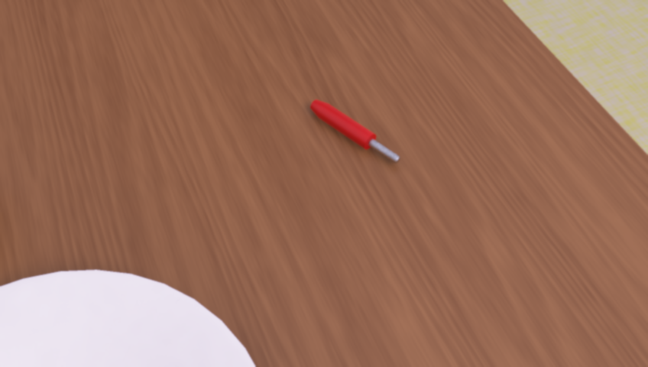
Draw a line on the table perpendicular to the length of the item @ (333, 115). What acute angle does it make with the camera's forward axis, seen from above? 43°
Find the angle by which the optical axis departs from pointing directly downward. 36°
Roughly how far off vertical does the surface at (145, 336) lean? 61°
